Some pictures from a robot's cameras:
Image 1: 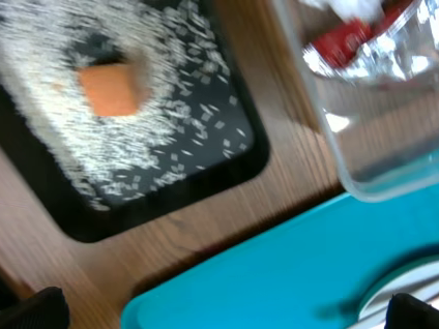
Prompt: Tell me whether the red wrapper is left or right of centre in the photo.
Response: Right

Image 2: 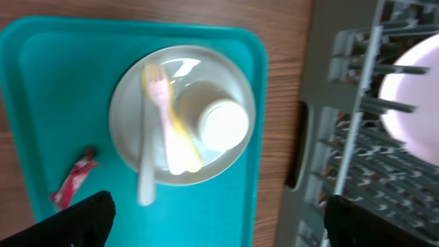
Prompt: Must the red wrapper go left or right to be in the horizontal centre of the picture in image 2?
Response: Right

